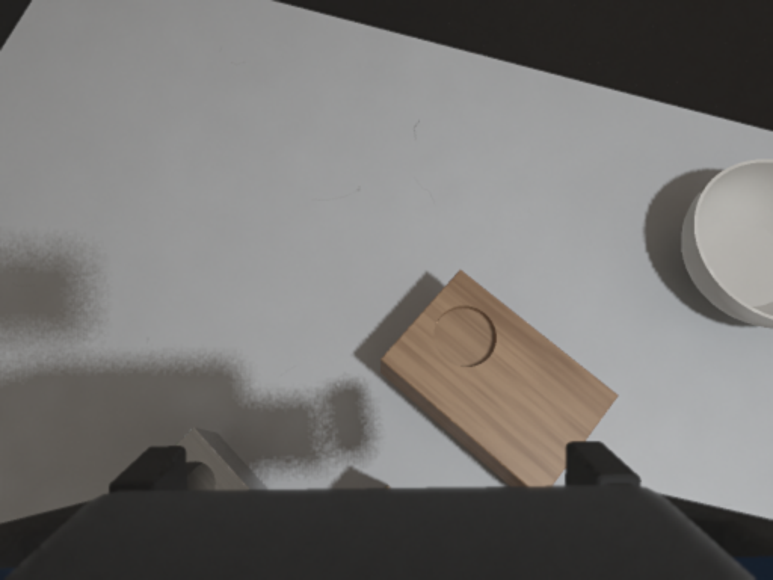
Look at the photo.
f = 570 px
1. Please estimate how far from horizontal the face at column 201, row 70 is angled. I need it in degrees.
Around 0°
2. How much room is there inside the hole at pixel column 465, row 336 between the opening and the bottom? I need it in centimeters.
Around 0.4 centimetres
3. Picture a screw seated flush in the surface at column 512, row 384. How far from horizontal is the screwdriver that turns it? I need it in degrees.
Around 90°
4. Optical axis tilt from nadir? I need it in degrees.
Around 18°
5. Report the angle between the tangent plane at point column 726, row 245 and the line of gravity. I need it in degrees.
Around 90°
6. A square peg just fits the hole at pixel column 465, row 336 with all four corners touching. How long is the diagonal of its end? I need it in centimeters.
Around 2.7 centimetres
